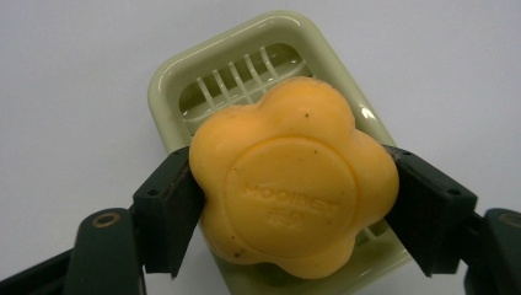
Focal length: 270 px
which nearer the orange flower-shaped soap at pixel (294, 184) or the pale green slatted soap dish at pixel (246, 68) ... the orange flower-shaped soap
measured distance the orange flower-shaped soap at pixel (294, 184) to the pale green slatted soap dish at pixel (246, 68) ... 87 mm
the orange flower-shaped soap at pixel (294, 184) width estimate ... 52 mm
